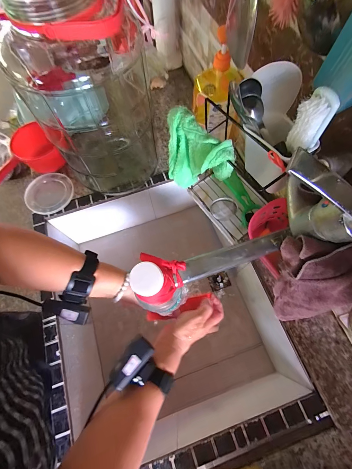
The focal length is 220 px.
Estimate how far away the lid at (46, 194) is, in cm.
63.5
